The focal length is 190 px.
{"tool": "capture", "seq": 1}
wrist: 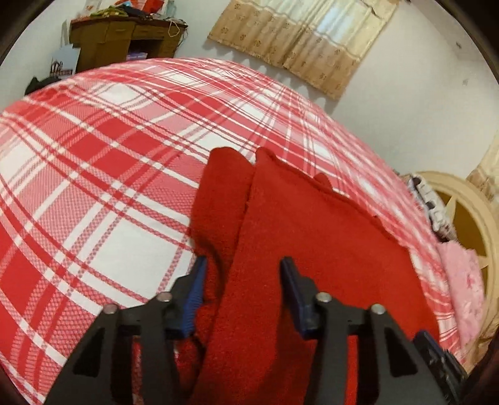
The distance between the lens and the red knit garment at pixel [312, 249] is 0.14 m.
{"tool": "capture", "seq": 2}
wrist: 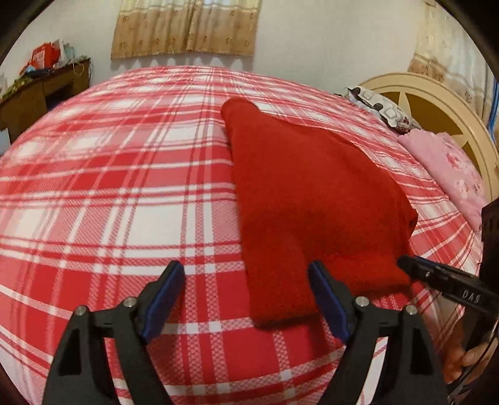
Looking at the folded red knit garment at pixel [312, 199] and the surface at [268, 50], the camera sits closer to the folded red knit garment at pixel [312, 199].
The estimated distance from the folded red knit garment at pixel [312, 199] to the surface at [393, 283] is 0.11 m.
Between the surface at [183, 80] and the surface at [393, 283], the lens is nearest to the surface at [393, 283].
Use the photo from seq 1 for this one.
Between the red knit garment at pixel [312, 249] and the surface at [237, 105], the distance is 0.30 m.
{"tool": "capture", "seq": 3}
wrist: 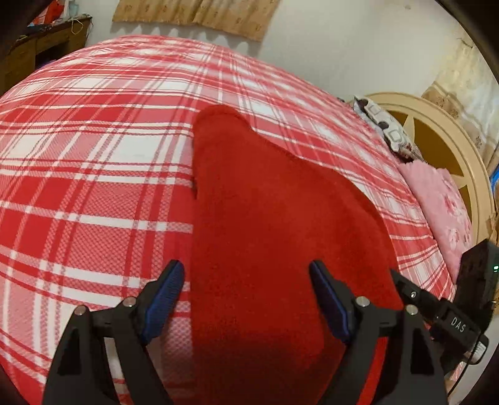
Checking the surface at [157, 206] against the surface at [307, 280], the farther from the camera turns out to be the surface at [157, 206].
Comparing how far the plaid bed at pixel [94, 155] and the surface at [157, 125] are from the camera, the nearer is the plaid bed at pixel [94, 155].
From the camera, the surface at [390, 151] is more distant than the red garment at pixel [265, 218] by 0.62 m.
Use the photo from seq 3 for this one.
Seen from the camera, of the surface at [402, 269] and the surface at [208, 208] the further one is the surface at [402, 269].
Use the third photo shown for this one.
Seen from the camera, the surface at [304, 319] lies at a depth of 0.09 m.
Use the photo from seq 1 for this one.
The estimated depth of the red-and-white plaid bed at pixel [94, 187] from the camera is 0.11 m.
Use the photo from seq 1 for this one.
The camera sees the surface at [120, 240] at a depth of 0.10 m.
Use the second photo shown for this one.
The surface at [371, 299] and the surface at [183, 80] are 0.76 m apart.
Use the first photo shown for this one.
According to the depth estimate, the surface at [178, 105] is 0.23 m from the camera.
